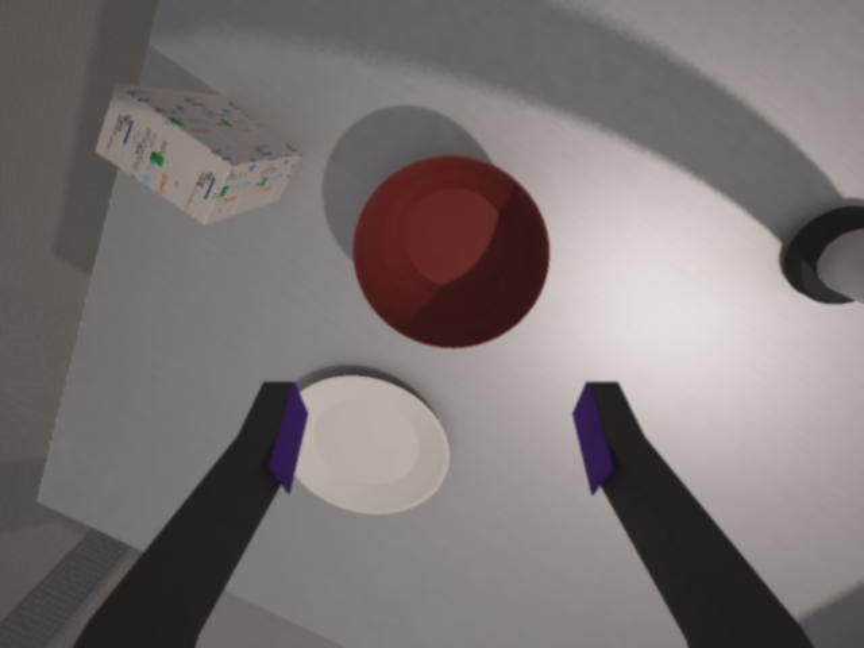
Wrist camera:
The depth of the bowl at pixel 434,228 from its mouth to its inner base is 0.077 metres.
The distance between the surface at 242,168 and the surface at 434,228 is 0.183 metres.
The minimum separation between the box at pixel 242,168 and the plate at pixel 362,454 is 0.206 metres.
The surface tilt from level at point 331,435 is 0 deg.
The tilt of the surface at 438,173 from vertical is 32 deg.
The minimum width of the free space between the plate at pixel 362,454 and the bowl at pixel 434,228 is 0.110 metres.
